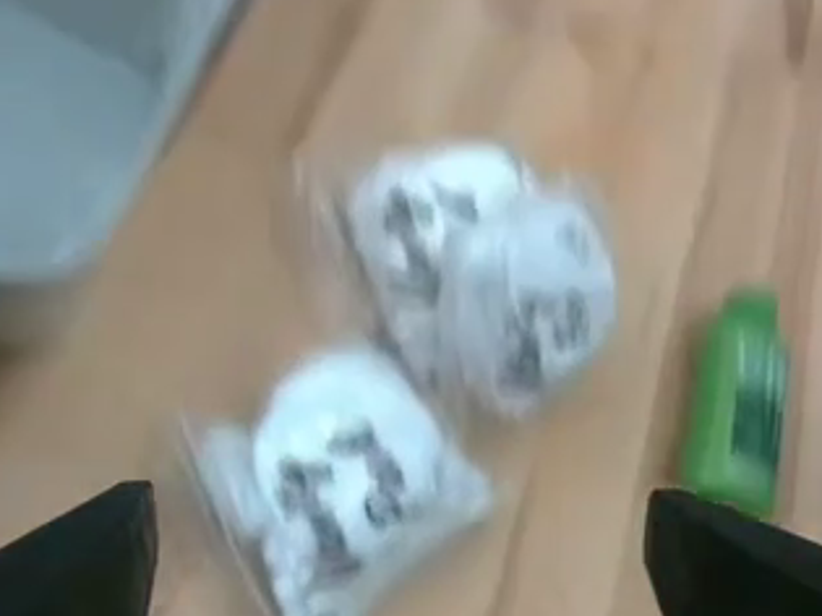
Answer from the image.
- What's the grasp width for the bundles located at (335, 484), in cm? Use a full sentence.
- To grasp the bundles located at (335, 484), the gripper must open about 7.6 centimetres.
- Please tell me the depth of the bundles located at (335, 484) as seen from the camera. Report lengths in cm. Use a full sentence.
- From the lens, the bundles located at (335, 484) is about 26.2 centimetres away.
